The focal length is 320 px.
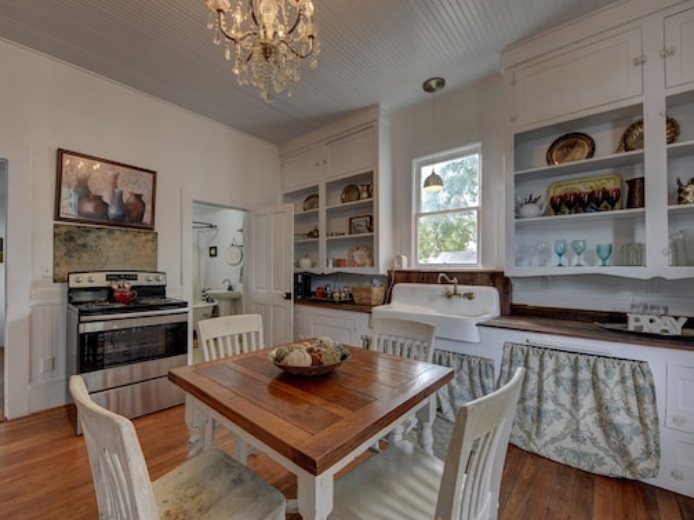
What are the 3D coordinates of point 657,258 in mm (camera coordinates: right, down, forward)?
(1897, 1, 2136)

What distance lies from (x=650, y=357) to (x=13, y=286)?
435 centimetres

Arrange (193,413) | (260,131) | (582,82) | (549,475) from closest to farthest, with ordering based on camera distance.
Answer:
(193,413)
(549,475)
(582,82)
(260,131)

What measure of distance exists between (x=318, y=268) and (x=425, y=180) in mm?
1608

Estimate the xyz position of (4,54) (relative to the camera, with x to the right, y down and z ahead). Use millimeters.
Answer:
(-2689, -1606, 2297)

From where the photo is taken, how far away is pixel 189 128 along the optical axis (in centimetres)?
342

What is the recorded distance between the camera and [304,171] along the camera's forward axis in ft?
13.4

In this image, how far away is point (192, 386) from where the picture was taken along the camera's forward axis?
116 cm

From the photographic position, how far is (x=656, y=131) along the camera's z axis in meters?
2.17

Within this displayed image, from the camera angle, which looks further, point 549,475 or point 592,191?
point 592,191

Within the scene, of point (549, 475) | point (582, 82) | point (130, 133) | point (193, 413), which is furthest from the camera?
point (130, 133)

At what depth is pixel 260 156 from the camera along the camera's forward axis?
4157 millimetres

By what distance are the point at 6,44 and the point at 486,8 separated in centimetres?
360

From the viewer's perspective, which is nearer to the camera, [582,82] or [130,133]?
[582,82]

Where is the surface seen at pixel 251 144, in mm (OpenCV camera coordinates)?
(-1265, -1493, 4057)

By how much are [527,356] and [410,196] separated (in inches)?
76.7

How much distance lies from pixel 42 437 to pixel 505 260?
370 centimetres

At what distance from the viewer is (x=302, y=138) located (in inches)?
161

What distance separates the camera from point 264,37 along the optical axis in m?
1.54

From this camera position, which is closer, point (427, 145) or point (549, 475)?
point (549, 475)

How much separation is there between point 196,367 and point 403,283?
2.35 metres

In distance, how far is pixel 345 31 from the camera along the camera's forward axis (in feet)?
7.88

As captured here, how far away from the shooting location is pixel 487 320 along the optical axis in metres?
2.44
